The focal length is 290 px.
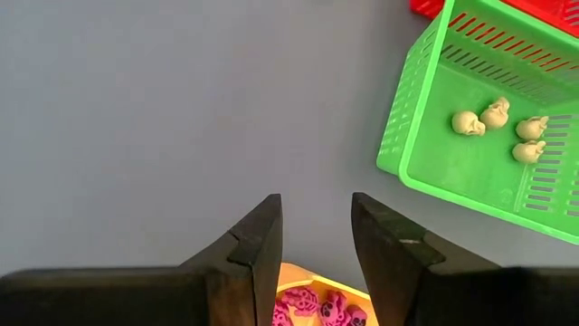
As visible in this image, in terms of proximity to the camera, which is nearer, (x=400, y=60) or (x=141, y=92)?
(x=141, y=92)

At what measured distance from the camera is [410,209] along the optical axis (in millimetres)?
211

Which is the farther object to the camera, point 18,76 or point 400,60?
point 400,60

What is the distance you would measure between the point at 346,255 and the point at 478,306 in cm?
16.2

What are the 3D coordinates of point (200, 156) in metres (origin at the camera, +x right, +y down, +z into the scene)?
(-0.054, -0.005, 0.185)

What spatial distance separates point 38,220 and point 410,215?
0.235 meters

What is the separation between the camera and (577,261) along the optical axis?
0.238 metres

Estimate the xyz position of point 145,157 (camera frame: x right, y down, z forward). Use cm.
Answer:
(-8.6, -0.4, 17.9)

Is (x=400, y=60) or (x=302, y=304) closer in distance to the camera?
(x=302, y=304)

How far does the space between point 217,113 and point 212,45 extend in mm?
43

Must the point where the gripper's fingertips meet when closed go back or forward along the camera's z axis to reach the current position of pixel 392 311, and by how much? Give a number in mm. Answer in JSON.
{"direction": "back", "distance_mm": 34}

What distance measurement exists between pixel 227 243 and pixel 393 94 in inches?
7.06

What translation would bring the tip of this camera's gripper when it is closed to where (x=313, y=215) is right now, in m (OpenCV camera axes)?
(0.007, 0.016, 0.089)

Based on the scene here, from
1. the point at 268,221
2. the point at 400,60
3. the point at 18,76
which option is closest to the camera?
the point at 268,221

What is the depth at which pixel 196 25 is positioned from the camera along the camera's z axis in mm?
184

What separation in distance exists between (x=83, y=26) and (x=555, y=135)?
32.8cm

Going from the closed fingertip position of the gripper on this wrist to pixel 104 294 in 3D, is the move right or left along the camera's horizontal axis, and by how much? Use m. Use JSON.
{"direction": "left", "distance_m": 0.033}

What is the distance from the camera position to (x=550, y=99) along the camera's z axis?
0.218 metres

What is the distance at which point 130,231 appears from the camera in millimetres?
177

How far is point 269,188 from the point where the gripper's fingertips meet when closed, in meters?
0.086

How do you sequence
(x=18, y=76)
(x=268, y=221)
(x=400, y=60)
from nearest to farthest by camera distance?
(x=268, y=221) < (x=18, y=76) < (x=400, y=60)

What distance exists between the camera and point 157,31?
0.591 ft

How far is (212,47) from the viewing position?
0.610ft

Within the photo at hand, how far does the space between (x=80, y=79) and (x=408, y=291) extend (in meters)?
0.199

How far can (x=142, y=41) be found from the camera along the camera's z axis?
0.179 meters

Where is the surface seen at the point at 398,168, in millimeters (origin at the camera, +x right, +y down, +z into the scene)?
(57, 2, 150)

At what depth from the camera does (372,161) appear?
206 mm
